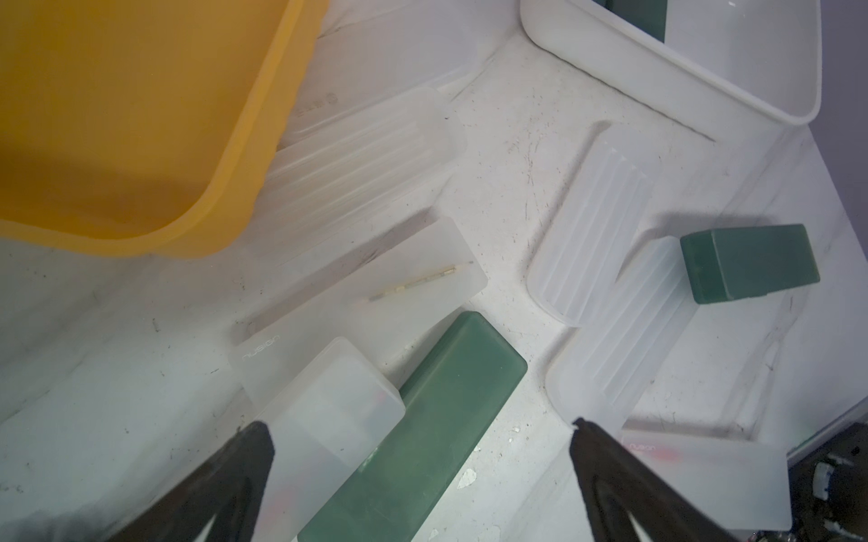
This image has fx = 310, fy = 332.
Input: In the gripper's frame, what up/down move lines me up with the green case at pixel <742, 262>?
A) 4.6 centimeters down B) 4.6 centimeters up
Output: A) 4.6 centimeters down
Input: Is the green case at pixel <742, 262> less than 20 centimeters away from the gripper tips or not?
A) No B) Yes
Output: A) No
